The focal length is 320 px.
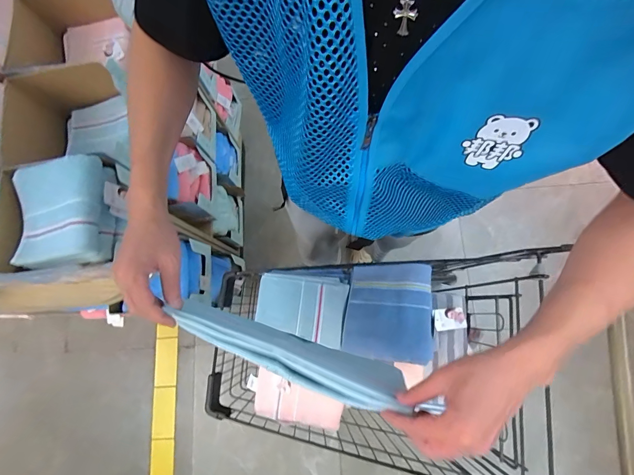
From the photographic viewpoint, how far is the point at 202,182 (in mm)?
1024

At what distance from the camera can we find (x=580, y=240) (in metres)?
0.35

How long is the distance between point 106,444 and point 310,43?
5.978 ft

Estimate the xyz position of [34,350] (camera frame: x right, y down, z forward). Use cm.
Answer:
(-133.1, 53.4, 153.0)

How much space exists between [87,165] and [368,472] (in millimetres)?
1492

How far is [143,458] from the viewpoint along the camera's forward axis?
4.639ft

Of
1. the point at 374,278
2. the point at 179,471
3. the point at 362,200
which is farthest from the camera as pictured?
the point at 179,471

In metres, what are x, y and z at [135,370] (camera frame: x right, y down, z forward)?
(-0.852, 0.626, 1.519)

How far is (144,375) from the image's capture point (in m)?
1.51

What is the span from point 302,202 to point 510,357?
0.991 feet

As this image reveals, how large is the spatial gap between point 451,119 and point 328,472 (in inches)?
59.32

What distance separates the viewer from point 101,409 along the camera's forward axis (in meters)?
1.47

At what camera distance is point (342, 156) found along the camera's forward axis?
1.175 ft

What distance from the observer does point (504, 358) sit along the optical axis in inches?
12.47

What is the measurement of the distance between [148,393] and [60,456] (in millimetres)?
400

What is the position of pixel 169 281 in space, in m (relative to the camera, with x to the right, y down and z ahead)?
(-0.182, 0.054, 0.400)

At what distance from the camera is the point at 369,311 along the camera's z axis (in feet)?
2.12

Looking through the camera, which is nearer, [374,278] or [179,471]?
[374,278]

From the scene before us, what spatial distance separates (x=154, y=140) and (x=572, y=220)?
1849 millimetres

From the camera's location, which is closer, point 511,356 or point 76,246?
point 511,356

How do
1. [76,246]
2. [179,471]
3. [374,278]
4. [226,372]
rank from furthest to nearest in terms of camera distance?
1. [179,471]
2. [226,372]
3. [374,278]
4. [76,246]

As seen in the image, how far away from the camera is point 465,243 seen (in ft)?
5.07

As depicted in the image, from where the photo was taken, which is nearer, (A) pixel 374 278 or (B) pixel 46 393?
(A) pixel 374 278
